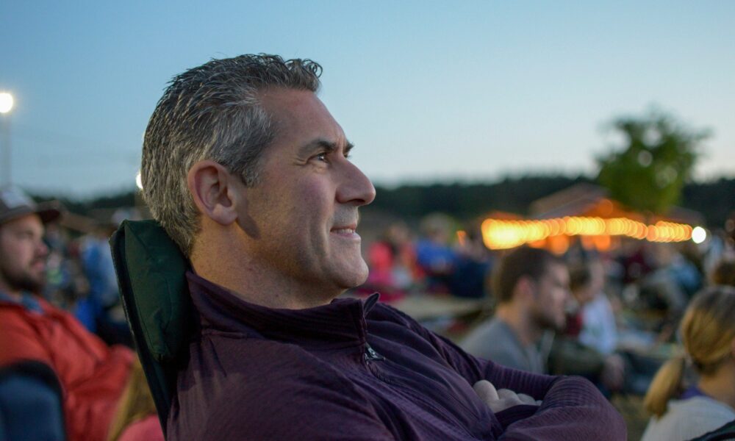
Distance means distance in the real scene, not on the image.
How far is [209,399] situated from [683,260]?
10.7 meters

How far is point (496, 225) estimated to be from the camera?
23688 millimetres

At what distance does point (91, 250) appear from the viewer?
864 centimetres

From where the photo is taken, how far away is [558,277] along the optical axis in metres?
4.49

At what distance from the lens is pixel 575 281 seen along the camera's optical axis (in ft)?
21.5

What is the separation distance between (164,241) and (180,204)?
0.36 ft

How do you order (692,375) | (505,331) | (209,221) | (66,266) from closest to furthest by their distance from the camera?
(209,221) < (692,375) < (505,331) < (66,266)

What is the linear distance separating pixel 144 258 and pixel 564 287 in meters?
3.53

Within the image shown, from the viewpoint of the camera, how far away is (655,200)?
1884 inches

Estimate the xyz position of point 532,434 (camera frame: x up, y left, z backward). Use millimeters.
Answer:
(-460, -354, -1407)

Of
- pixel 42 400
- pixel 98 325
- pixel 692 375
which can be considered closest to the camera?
pixel 42 400

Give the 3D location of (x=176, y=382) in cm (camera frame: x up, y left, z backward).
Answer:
(-39, 45, -156)

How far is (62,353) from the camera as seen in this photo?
316cm

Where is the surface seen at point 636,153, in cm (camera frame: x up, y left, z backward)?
(497, -2007, -4897)

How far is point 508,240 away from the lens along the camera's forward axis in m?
24.7

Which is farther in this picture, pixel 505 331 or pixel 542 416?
pixel 505 331

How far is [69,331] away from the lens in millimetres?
3414

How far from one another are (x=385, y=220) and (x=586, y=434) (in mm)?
48431

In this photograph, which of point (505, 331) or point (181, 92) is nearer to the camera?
point (181, 92)

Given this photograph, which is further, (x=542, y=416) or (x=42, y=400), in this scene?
(x=42, y=400)

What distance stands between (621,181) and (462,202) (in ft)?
86.4

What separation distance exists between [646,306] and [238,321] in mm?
8516

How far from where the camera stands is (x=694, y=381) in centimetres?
303
